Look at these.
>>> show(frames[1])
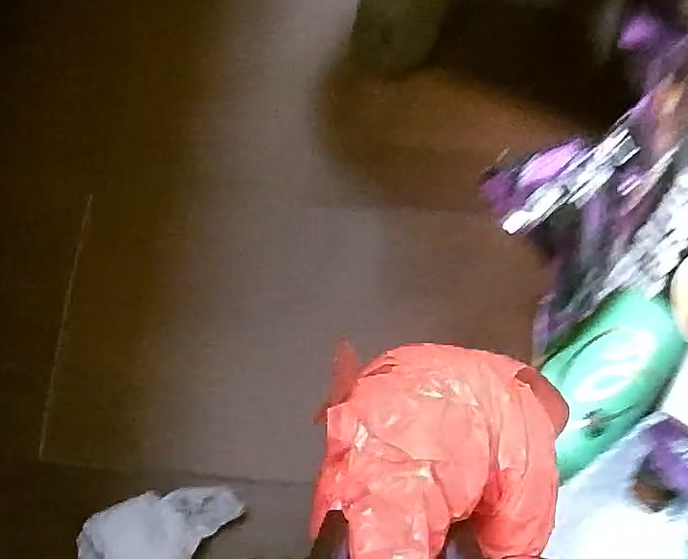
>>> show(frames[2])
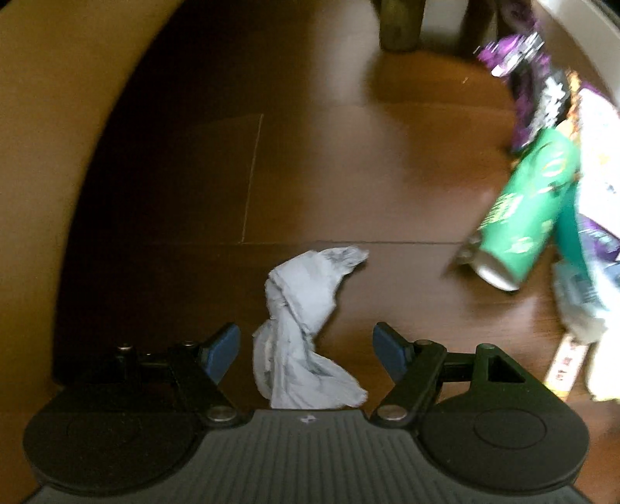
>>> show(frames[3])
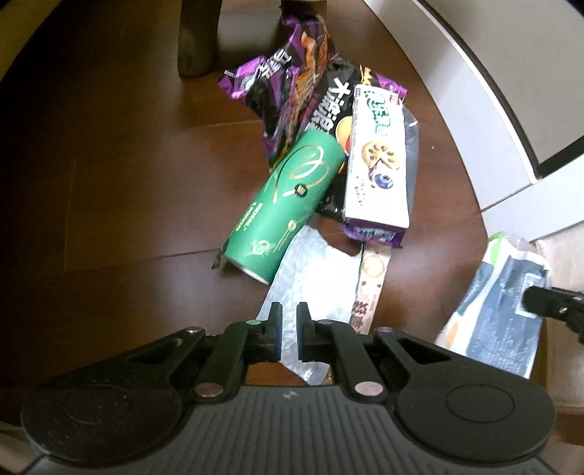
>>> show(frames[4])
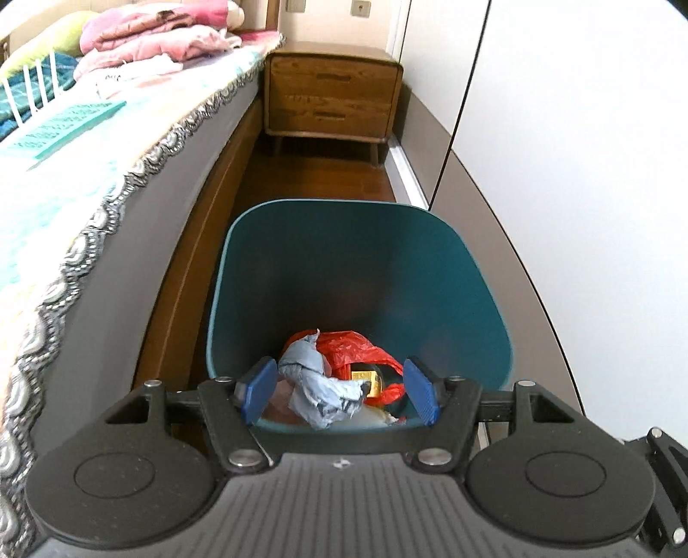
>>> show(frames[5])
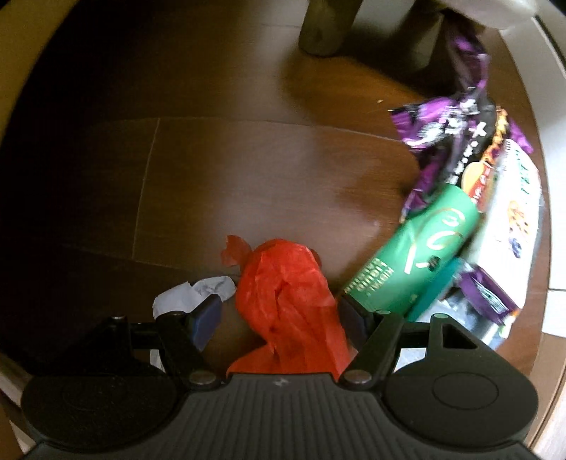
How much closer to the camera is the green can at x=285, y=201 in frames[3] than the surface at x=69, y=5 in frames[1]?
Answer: 21.3 cm
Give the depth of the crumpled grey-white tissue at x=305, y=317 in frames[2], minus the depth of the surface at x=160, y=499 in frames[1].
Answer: -10.0 cm
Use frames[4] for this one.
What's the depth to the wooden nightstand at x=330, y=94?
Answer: 101.9 cm
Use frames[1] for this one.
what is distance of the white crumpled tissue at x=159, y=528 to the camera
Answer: 28.6 cm
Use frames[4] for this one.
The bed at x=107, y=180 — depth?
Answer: 28.4 cm
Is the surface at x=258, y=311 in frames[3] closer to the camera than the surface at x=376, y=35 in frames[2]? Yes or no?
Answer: yes
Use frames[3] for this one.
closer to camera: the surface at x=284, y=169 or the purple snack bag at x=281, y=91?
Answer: the purple snack bag at x=281, y=91
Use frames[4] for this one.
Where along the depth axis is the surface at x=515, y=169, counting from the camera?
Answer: 46.1 cm
